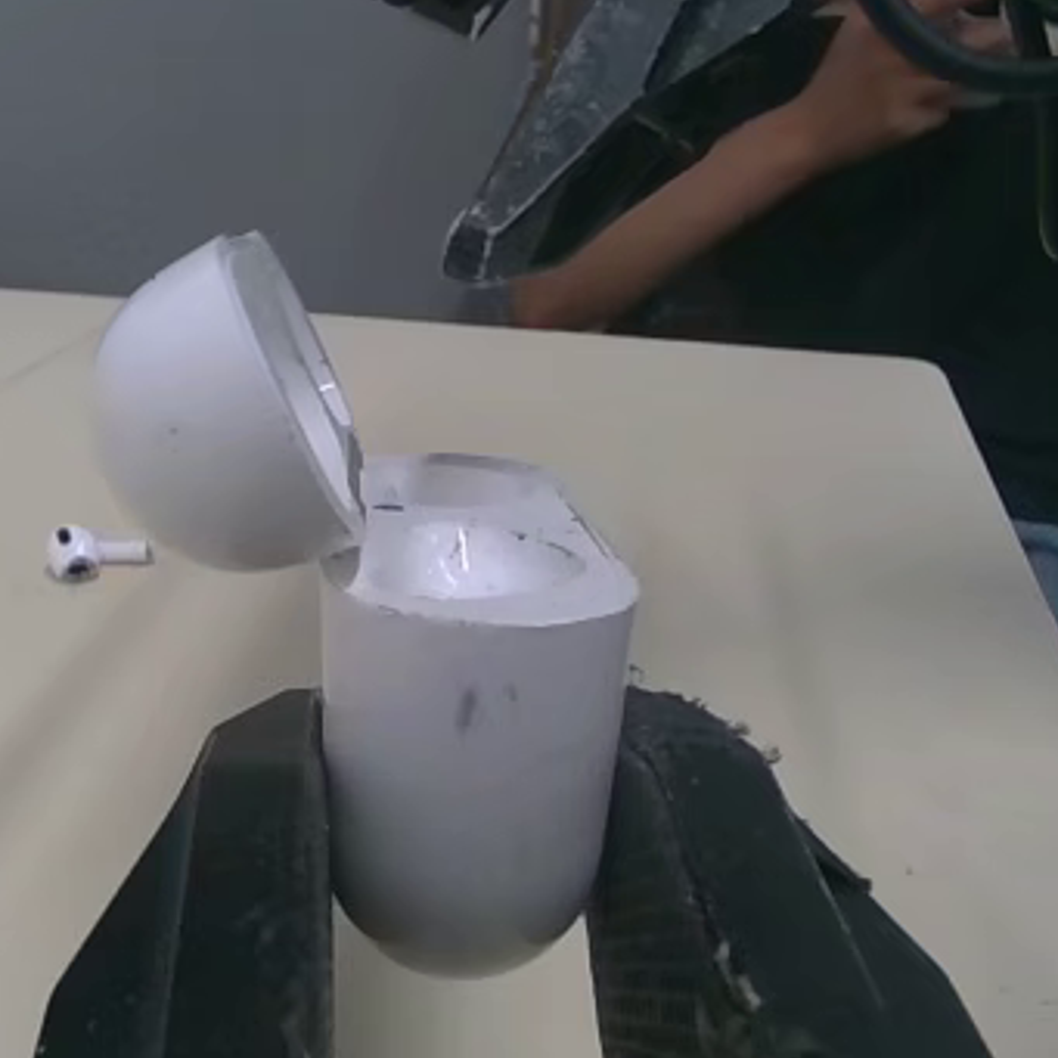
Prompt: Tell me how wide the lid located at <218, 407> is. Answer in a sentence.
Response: It measures about 0.6 inches.

